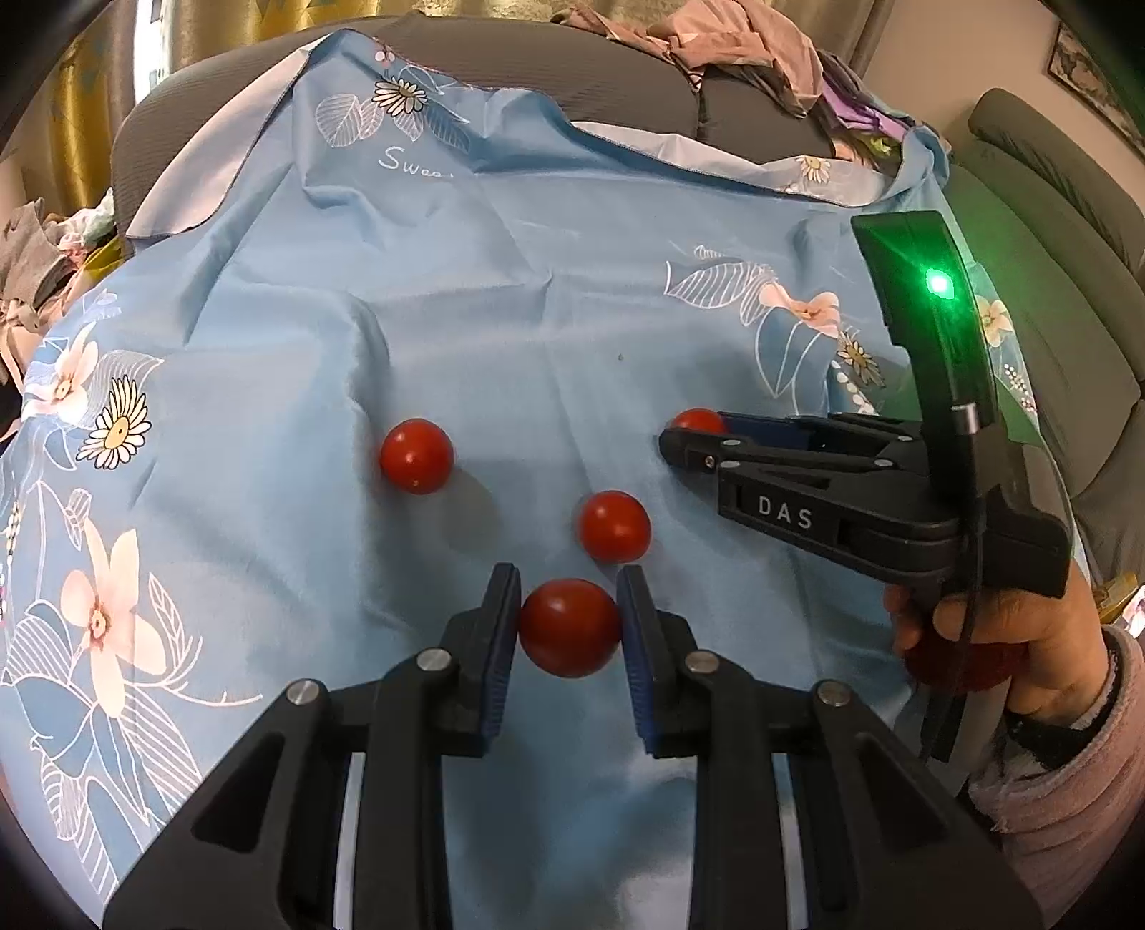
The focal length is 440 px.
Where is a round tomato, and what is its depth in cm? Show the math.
Position in the image: (614, 528)
Edges: (577, 526), (650, 526)
Size in the image = 650 - 577 = 73 px
Real size: about 2.9 cm
Distance from the camera = focal length * real size / size in the image = 440 * 2.9 / 73 = 17.5 cm
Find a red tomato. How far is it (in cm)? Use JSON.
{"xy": [570, 624], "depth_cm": 10.3}
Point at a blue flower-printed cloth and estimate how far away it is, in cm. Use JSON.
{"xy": [419, 243], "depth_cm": 23.5}
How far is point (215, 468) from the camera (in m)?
0.154
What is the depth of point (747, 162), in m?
0.446
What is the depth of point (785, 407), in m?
0.256
